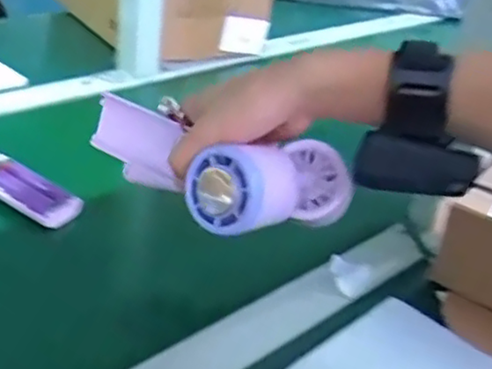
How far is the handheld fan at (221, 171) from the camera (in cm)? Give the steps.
Endpoints: (90, 143), (350, 203)
Real size: about 18.2 cm
Size in pixels = sqrt((350 - 90)^2 + (203 - 143)^2) = 267 px
Focal length: about 660 px
Depth = focal length * real size / size in pixels = 660 * 18.2 / 267 = 45.0 cm
